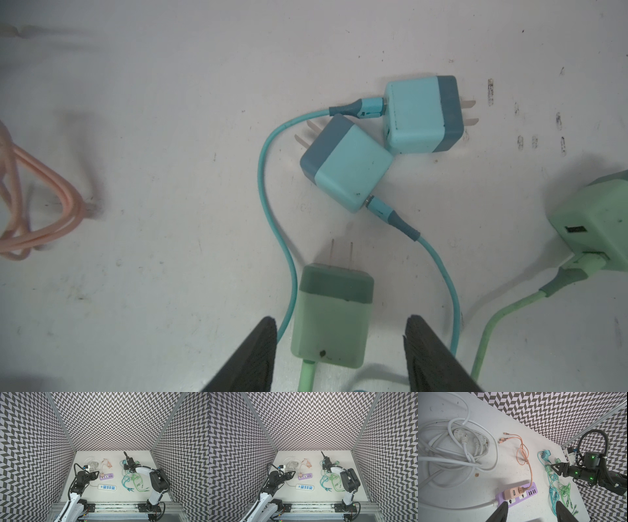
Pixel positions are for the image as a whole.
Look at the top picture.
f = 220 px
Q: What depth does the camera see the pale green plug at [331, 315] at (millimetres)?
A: Around 116 millimetres
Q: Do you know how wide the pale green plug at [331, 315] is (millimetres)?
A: Around 39 millimetres
